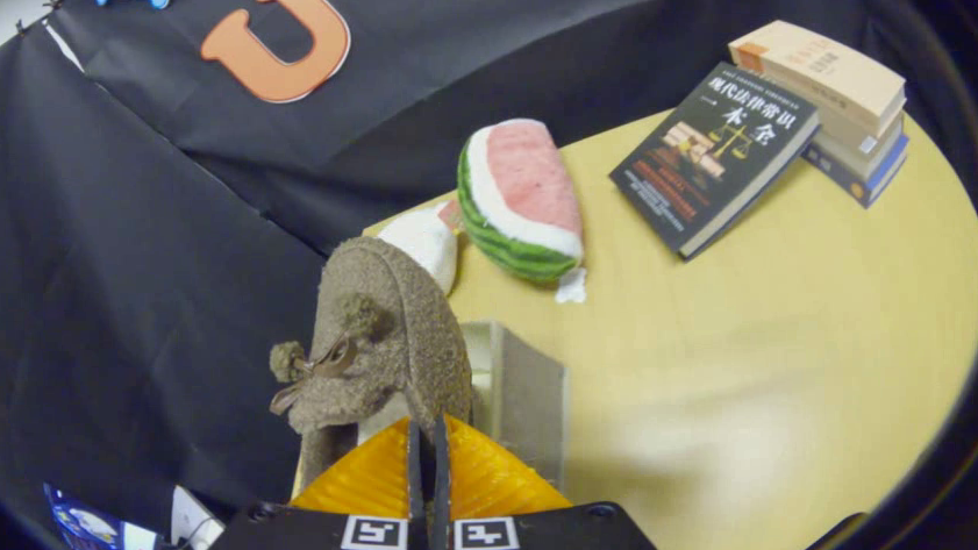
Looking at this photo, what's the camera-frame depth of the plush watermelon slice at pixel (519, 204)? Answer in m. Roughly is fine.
about 0.44 m
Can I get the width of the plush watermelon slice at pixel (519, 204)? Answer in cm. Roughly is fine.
about 15 cm
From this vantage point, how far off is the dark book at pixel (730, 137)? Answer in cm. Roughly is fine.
about 33 cm
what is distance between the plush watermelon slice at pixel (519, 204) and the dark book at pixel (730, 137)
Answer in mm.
about 291 mm
